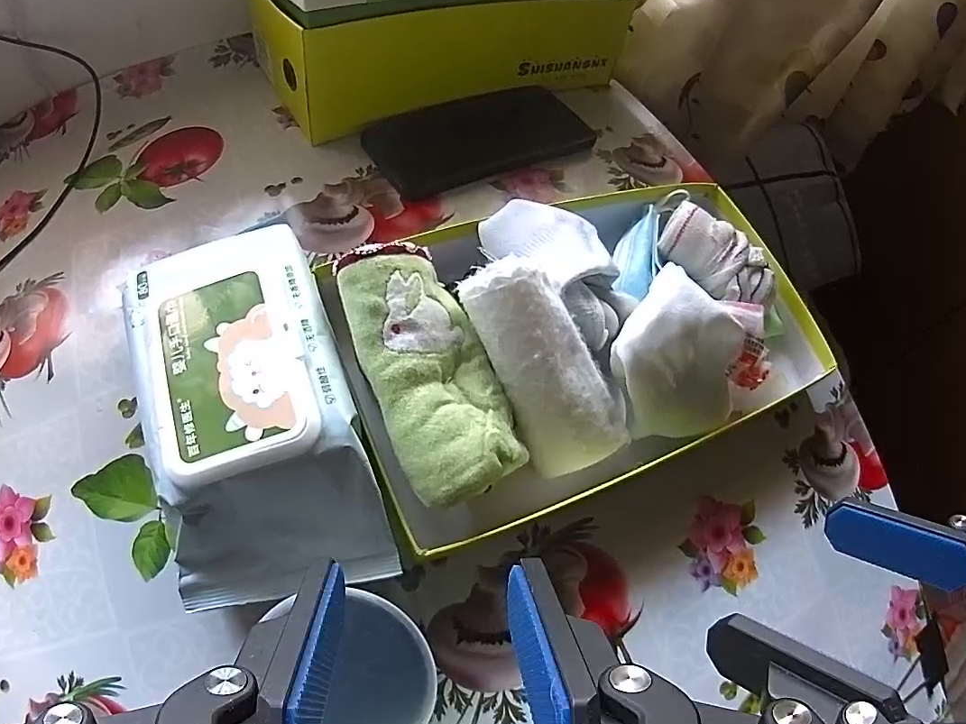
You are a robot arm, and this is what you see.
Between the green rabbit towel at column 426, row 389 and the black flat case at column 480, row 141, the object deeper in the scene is the black flat case.
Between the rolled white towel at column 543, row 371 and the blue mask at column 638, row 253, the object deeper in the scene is the blue mask.
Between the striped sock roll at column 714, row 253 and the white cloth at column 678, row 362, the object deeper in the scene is the striped sock roll.
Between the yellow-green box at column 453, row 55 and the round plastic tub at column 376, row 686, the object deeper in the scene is the yellow-green box.
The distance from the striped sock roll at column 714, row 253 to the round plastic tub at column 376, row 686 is 28.5cm.
